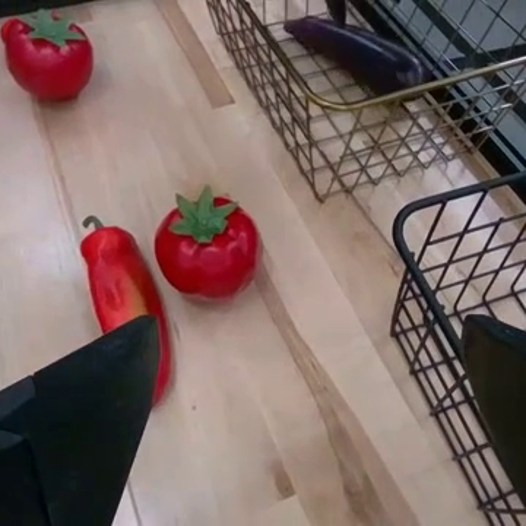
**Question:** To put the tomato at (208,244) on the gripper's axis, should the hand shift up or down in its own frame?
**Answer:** Down

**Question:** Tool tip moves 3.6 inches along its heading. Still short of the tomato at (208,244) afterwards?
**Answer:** Yes

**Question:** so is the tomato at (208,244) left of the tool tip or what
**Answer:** Yes

